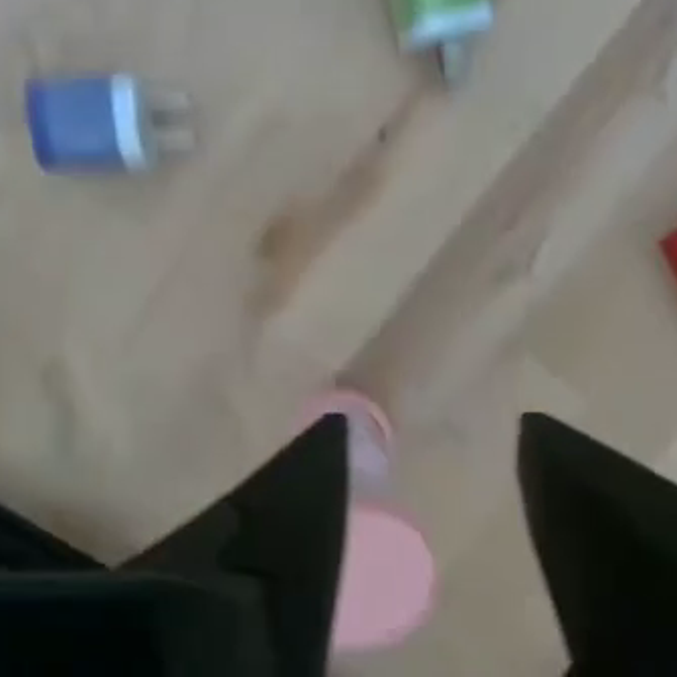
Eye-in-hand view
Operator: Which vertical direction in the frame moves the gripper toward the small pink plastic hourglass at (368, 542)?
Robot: down
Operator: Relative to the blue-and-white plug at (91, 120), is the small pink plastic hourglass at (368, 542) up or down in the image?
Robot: down
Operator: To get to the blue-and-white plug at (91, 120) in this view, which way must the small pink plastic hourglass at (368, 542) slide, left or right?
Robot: left
